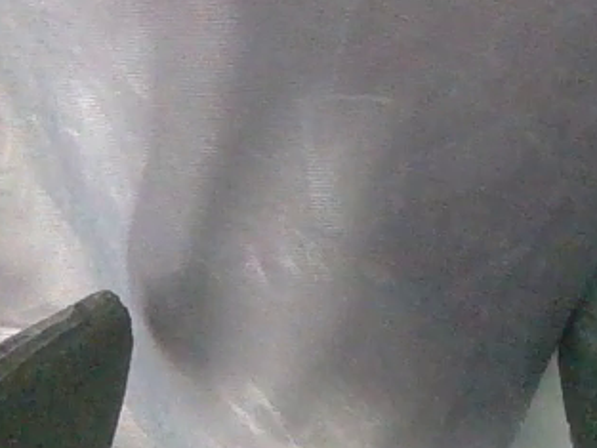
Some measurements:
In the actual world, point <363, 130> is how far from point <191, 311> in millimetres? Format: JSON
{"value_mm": 50}
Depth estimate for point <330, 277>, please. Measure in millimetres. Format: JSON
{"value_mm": 138}
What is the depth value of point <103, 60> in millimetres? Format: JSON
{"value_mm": 151}
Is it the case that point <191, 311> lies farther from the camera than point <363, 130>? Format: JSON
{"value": true}
